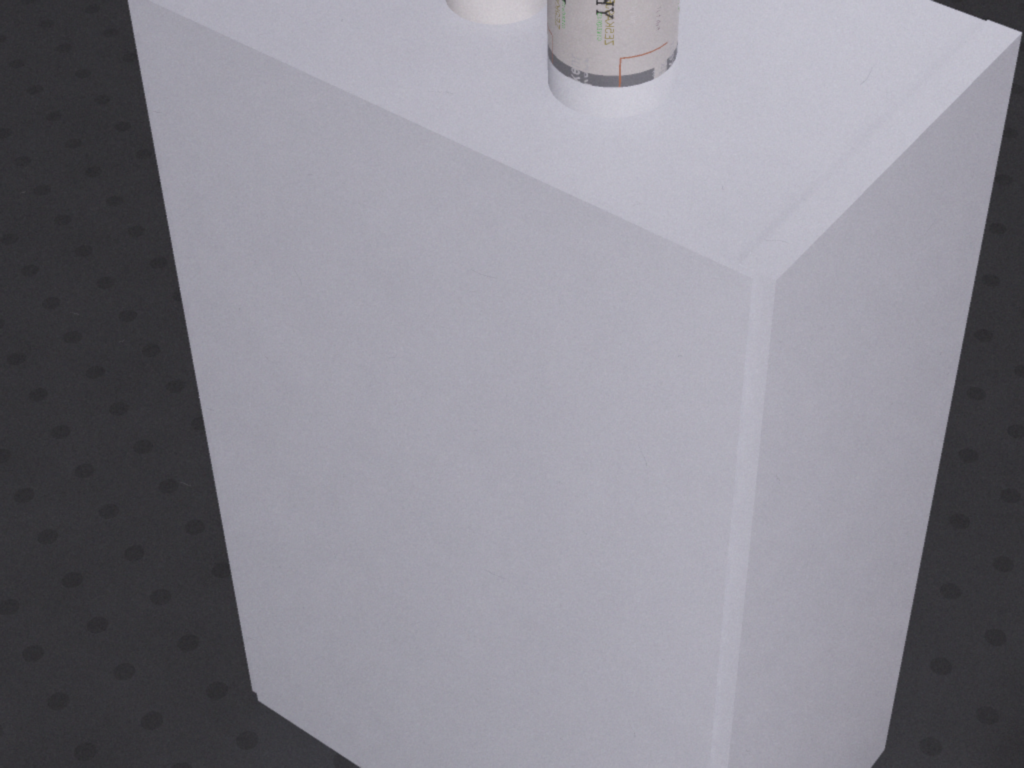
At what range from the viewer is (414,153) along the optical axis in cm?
81.7

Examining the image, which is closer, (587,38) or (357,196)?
(587,38)

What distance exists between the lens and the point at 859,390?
0.87 metres

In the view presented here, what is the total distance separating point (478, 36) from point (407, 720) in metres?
0.44

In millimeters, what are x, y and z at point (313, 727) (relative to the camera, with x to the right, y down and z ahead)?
(-120, 208, 1210)

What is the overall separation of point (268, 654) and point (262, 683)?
38 millimetres

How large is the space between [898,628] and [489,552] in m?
0.27

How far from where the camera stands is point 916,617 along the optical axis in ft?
4.18

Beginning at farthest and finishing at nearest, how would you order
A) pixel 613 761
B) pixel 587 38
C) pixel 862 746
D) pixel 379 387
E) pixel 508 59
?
pixel 862 746, pixel 613 761, pixel 379 387, pixel 508 59, pixel 587 38

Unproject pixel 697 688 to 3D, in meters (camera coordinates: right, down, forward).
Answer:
(0.085, 0.140, 0.919)

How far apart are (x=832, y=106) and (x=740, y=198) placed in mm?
71

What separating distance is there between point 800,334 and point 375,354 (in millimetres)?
228

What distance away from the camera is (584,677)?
97.6cm

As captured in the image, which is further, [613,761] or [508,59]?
[613,761]

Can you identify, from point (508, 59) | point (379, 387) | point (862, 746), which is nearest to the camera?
point (508, 59)

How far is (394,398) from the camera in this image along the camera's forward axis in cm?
93.6

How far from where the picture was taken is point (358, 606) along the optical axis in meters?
1.08

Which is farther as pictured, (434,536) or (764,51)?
(434,536)

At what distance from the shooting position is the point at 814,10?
2.812 ft

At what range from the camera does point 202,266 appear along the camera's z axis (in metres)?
0.97

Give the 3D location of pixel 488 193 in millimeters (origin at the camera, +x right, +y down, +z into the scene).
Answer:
(-9, -76, 802)

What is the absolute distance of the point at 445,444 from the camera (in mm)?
932

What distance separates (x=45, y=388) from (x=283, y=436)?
0.47m
